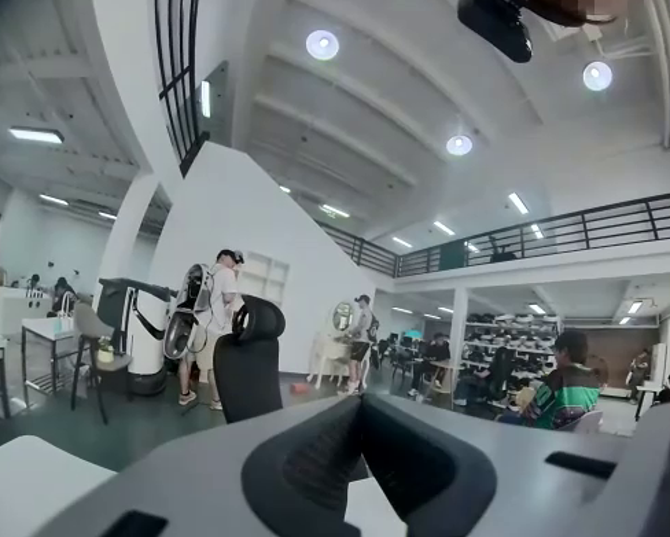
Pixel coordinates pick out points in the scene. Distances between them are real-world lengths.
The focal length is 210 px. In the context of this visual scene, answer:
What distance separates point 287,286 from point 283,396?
5.678 ft

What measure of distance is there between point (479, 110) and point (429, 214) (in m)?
3.595

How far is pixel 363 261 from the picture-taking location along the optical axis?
610.8cm

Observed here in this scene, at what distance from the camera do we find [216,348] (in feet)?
1.692

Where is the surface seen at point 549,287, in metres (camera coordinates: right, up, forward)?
(4.152, -0.271, 2.818)

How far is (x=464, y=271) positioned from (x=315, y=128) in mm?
5403

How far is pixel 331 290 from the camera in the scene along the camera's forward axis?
3.874 meters

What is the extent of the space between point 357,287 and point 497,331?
2953 millimetres

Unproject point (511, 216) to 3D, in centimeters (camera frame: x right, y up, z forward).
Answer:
(571.9, 187.6, 541.1)

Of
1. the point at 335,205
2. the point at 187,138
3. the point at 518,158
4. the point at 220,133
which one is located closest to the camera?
the point at 187,138

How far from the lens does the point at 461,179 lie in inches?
208.71

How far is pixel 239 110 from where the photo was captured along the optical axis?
4312 millimetres

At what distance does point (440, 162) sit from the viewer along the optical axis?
5364 mm

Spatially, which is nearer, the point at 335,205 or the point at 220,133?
the point at 220,133

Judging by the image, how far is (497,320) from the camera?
127.48 inches

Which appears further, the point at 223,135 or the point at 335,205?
the point at 335,205

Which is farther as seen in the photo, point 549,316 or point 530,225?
point 530,225

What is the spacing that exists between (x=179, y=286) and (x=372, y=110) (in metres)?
5.622

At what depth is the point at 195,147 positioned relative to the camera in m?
3.264

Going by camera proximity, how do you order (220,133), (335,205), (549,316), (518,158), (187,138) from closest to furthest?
(549,316) → (187,138) → (518,158) → (220,133) → (335,205)

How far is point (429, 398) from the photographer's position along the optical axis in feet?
10.232

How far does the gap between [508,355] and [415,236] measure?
6148 mm

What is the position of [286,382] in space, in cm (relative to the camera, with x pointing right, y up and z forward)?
(-82.8, -183.4, 306.8)
